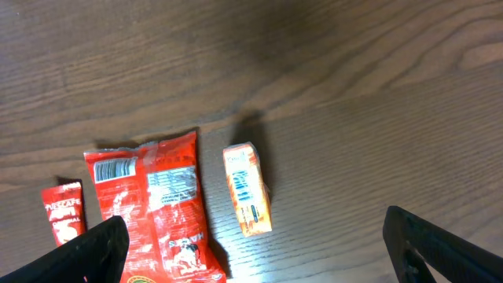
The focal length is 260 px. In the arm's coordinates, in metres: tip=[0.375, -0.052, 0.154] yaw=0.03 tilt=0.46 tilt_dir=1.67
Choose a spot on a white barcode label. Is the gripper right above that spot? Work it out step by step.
White barcode label: at (112, 169)
Spot straight below the gripper: (254, 187)
Error right in the image ≈ -0.132 m
Error up in the image ≈ 0.011 m
Image right, in the arm's axes = (cos(yaw), sin(yaw)) = (cos(0.03), sin(0.03)) = (1.000, 0.030)
Image up, in the arm's axes = (-sin(yaw), cos(yaw)) = (-0.030, 1.000)
Move = error right × image right + error up × image up = -0.132 × (1.000, 0.030) + 0.011 × (-0.030, 1.000) = (-0.132, 0.007) m
New position = tip + move = (0.375, -0.052) + (-0.132, 0.007) = (0.243, -0.045) m
Length of the move = √((-0.132)² + 0.007²) = 0.132 m
Lined up (within 0.02 m)? 0.132 ≥ 0.02, so no
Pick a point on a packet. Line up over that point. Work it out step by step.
Packet: at (61, 196)
Spot straight below the gripper: (254, 187)
Error right in the image ≈ -0.198 m
Error up in the image ≈ -0.020 m
Image right, in the arm's axes = (cos(yaw), sin(yaw)) = (cos(0.03), sin(0.03)) = (1.000, 0.030)
Image up, in the arm's axes = (-sin(yaw), cos(yaw)) = (-0.030, 1.000)
Move = error right × image right + error up × image up = -0.198 × (1.000, 0.030) + (-0.020) × (-0.030, 1.000) = (-0.197, -0.026) m
New position = tip + move = (0.375, -0.052) + (-0.197, -0.026) = (0.178, -0.078) m
Length of the move = √((-0.197)² + (-0.026)²) = 0.199 m
Lined up to begin with (within 0.02 m)? 0.199 ≥ 0.02, so no
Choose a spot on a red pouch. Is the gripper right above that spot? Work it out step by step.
Red pouch: at (147, 185)
Spot straight below the gripper: (254, 187)
Error right in the image ≈ -0.098 m
Error up in the image ≈ -0.004 m
Image right, in the arm's axes = (cos(yaw), sin(yaw)) = (cos(0.03), sin(0.03)) = (1.000, 0.030)
Image up, in the arm's axes = (-sin(yaw), cos(yaw)) = (-0.030, 1.000)
Move = error right × image right + error up × image up = -0.098 × (1.000, 0.030) + (-0.004) × (-0.030, 1.000) = (-0.098, -0.007) m
New position = tip + move = (0.375, -0.052) + (-0.098, -0.007) = (0.277, -0.059) m
Length of the move = √((-0.098)² + (-0.007)²) = 0.098 m
Lined up (within 0.02 m)? 0.098 ≥ 0.02, so no
